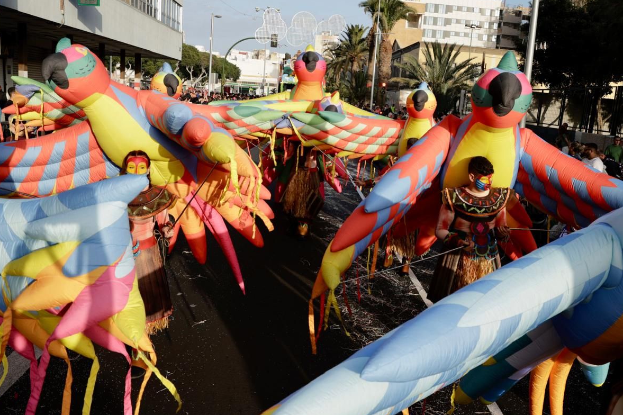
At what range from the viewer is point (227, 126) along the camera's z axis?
4.95m

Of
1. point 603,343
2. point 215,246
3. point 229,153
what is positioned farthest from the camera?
point 215,246

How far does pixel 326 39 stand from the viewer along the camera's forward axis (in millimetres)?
63326

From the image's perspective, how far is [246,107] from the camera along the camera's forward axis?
5.02m

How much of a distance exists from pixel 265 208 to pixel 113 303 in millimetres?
2613

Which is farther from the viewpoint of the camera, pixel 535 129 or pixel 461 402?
pixel 535 129

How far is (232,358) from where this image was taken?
474 cm

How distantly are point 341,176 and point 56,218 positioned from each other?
24.0 feet

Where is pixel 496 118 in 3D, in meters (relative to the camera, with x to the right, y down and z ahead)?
(1.18, -0.56, 3.61)

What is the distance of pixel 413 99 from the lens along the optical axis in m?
6.74

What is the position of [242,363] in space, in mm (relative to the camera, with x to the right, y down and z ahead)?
(-560, 1275, 4651)

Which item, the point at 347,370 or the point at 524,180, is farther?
the point at 524,180

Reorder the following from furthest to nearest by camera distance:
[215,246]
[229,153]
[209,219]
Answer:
[215,246] → [209,219] → [229,153]

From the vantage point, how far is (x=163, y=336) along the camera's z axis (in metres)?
5.09

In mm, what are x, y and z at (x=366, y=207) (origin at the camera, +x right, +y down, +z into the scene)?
(306, -1, 3191)

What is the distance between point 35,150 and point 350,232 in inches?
99.9

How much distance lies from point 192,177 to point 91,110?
985 mm

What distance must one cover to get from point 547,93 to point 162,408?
19891 millimetres

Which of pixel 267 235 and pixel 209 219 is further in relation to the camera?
pixel 267 235

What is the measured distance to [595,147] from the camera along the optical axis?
7686 millimetres

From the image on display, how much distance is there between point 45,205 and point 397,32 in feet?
209

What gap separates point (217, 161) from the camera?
373cm

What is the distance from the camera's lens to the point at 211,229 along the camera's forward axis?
17.4 feet
